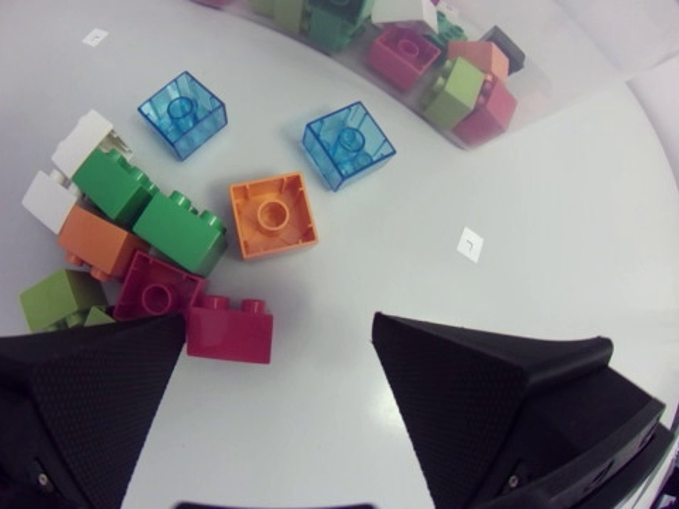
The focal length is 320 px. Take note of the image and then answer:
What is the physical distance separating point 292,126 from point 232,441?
164mm

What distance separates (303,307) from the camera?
14.9 centimetres

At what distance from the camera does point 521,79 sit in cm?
10.8

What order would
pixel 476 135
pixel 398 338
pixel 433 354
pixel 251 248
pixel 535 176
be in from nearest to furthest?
pixel 433 354 → pixel 398 338 → pixel 251 248 → pixel 476 135 → pixel 535 176

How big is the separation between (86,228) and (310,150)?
4.26 inches

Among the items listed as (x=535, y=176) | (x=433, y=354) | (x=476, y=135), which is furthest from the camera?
(x=535, y=176)

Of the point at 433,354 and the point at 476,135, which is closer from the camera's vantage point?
the point at 433,354

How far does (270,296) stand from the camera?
146 millimetres

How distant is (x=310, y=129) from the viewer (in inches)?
5.32

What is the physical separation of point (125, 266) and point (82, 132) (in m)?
0.067

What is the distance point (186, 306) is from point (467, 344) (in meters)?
0.105

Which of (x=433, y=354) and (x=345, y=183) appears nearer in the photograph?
(x=433, y=354)

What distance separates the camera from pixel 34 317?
0.089 meters

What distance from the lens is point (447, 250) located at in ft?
0.559

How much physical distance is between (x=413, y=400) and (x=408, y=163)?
125 mm

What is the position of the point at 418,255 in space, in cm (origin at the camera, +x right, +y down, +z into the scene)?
(4.1, 0.1, 16.6)

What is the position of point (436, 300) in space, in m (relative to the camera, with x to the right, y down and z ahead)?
(0.052, 0.024, 0.166)

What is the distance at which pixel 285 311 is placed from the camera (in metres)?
0.147

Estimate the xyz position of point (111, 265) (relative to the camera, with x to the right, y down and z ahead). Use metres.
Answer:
(-0.087, 0.005, 0.102)

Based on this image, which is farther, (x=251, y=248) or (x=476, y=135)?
(x=476, y=135)

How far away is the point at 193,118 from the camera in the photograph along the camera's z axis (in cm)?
13.0

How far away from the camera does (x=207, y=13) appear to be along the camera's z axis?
15.5 cm

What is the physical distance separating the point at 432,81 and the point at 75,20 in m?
0.260
